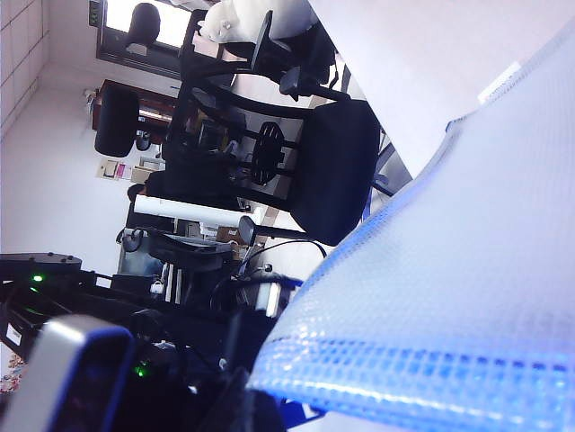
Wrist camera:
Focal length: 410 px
What's the length of the vector from the spot at (376, 58) to the spot at (25, 211) in centimetres? A rough figure will do.
Approx. 355 centimeters
What's the length of the vector from the spot at (414, 124) to the spot at (456, 91) in centimetres? A rough figure will do.
Approx. 7 centimeters
What's the length of the vector from the spot at (108, 198) to the spot at (10, 279) in centimetres? A rough figure will do.
Approx. 349 centimeters
Quick one: depth of the spot at (414, 124) in centimetres? A rough figure will do.
Approx. 45 centimeters
Please report the distance between the lens and the spot at (108, 198). In centimetres, please. A rough figure will do.
Approx. 365 centimeters
Depth of the spot at (10, 279) from the viewer in centimetres? A rough figure will do.
Approx. 43 centimeters
Compute the depth of the spot at (25, 211) in camera coordinates. In centimetres, please. A rough figure will do.
Approx. 330 centimeters
